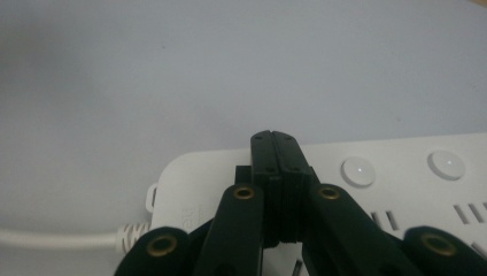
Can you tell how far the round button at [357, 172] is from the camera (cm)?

It's about 11.5cm away.

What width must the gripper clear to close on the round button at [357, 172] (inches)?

Maybe 0.6in.

